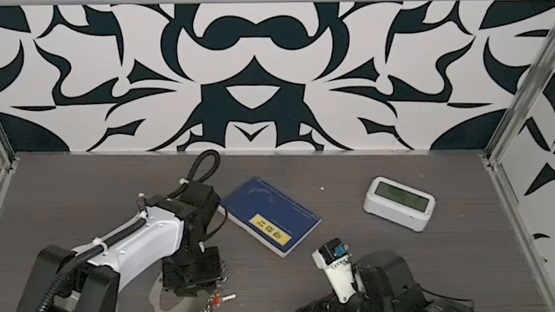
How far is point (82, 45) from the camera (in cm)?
104.7
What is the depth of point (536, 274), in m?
1.08
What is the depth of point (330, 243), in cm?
78.9
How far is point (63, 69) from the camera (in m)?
1.09
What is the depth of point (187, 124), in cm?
120.6
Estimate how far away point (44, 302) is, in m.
0.47
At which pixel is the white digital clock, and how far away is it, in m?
(412, 208), 1.070 m
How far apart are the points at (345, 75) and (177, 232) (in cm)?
61.3
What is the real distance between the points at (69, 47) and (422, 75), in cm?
75.1
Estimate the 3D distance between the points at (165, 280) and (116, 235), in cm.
28.3
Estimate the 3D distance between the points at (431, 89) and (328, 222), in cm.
37.8
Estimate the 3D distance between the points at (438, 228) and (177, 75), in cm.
64.6
